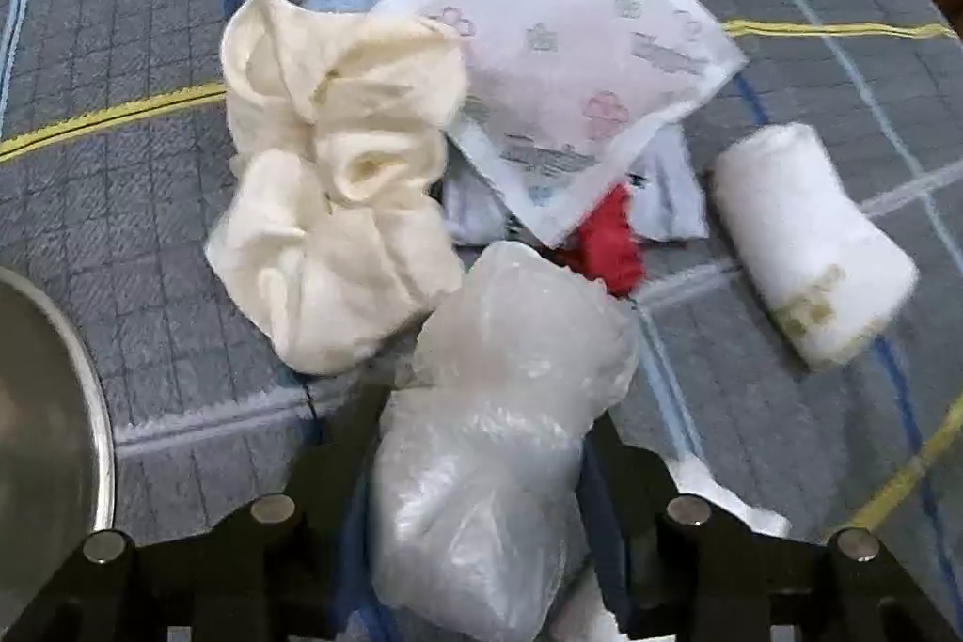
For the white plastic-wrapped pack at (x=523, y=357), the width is 3.5 centimeters.
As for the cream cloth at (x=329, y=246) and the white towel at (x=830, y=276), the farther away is the white towel.
